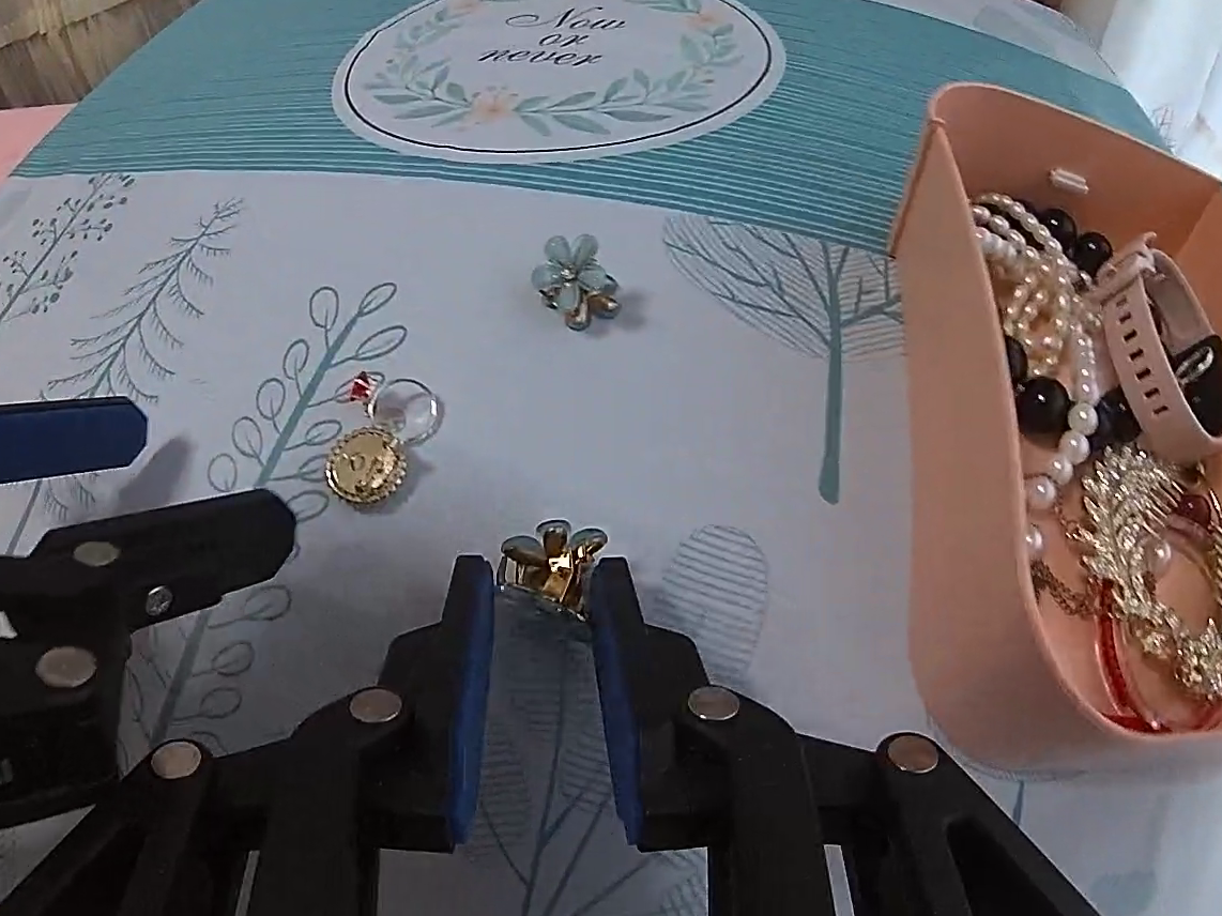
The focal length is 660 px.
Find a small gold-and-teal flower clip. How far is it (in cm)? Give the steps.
Pixel: (576, 286)
Edge pixels: (552, 237), (592, 317)
Apparent size = √((592 − 552)² + (317 − 237)²) = 89 px
Physical size ≈ 2.3 cm
Depth = focal length × physical size / apparent size = 660 × 2.3 / 89 = 17.1 cm
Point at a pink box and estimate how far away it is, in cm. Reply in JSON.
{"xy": [1010, 677], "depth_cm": 7.8}
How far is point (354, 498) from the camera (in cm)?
14.5
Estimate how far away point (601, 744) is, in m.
0.115
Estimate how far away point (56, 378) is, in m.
0.187
